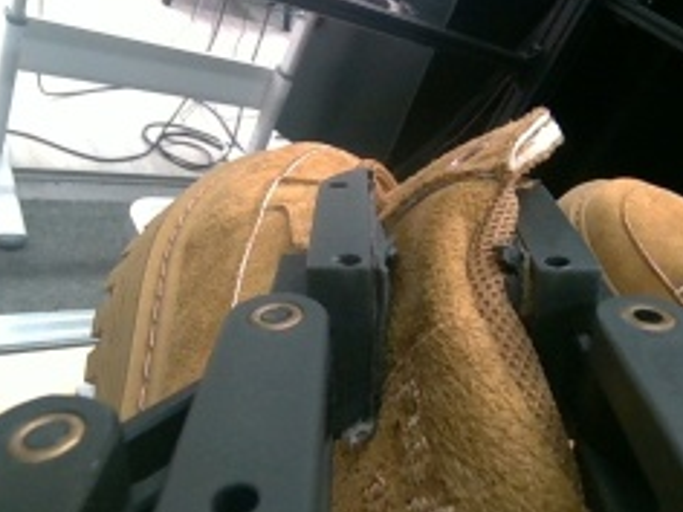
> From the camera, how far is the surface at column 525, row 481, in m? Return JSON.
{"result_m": 0.072}
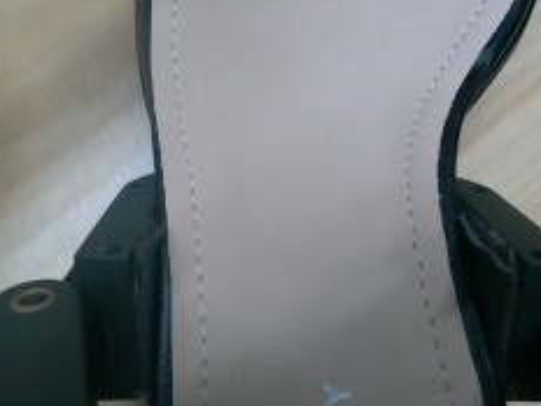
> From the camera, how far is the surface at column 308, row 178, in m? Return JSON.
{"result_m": 0.089}
